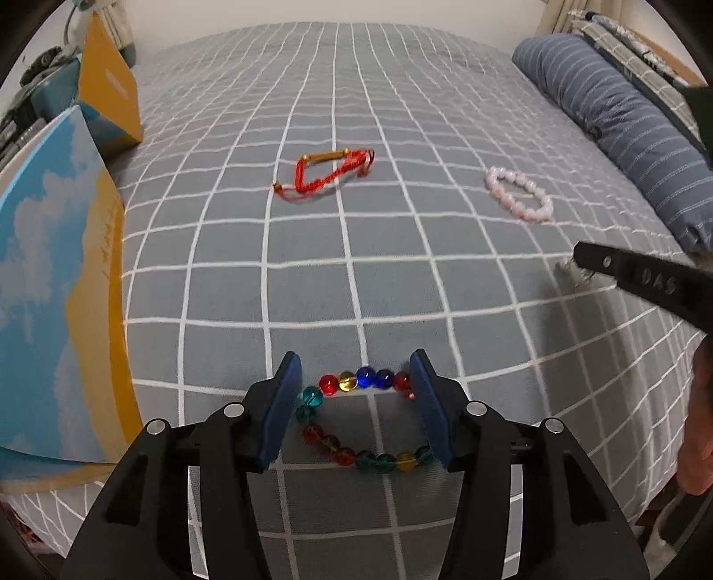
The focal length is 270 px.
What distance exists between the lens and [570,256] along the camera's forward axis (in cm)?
17.3

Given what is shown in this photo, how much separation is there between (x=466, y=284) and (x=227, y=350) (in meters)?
0.14

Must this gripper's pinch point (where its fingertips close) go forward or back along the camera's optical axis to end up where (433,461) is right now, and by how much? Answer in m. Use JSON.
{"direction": "back", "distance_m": 0.023}

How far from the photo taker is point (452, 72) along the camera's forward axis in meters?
0.47

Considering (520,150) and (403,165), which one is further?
(520,150)

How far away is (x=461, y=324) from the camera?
14.0 centimetres

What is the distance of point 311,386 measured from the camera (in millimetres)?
122

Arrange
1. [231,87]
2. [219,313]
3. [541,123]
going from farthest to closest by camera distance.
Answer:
1. [541,123]
2. [231,87]
3. [219,313]

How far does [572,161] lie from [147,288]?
54.0 centimetres

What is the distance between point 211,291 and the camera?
5.48 inches

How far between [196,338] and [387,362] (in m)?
0.10

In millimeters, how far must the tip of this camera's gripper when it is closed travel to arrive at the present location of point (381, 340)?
18

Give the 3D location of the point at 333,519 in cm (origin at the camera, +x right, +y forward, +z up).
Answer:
(-0.9, 9.1, -10.1)

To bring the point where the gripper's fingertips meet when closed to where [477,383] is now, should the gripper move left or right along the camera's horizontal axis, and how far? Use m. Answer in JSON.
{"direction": "right", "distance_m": 0.064}

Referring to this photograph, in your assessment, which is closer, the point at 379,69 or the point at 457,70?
the point at 379,69

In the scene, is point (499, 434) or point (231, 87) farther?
point (231, 87)

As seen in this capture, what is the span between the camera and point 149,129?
27.5cm

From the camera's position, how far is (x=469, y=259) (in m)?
0.16

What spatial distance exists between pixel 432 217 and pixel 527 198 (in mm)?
120

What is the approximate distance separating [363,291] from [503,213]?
139 mm

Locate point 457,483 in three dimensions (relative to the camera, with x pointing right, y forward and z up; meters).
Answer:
(0.049, 0.100, -0.091)

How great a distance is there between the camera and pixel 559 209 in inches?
8.12

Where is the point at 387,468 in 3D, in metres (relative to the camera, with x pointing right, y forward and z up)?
(0.016, 0.105, -0.080)

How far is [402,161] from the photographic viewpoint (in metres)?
0.21

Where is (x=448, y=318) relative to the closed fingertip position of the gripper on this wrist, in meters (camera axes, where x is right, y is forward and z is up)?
(0.051, 0.011, 0.021)

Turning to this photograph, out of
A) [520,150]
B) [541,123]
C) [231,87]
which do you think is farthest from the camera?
[541,123]
